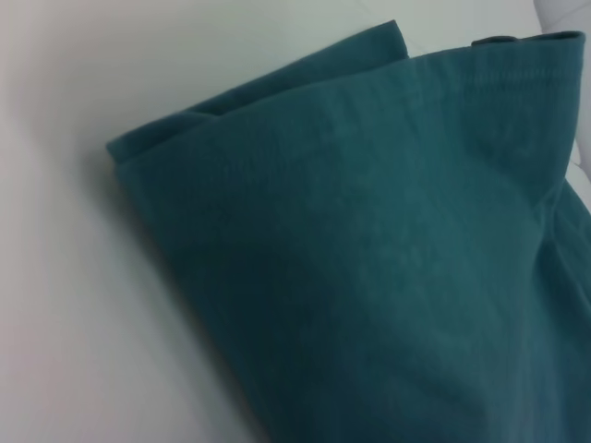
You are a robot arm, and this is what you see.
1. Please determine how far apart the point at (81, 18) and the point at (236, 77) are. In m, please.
About 0.070 m, straight-line.
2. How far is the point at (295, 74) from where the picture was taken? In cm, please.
Roughly 27.0 cm from the viewpoint.
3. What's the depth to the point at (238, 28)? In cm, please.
Approximately 24.9 cm.
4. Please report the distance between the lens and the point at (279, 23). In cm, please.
Approximately 27.4 cm.
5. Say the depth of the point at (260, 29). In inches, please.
Roughly 10.3 in.
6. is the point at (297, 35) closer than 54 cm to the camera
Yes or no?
Yes.
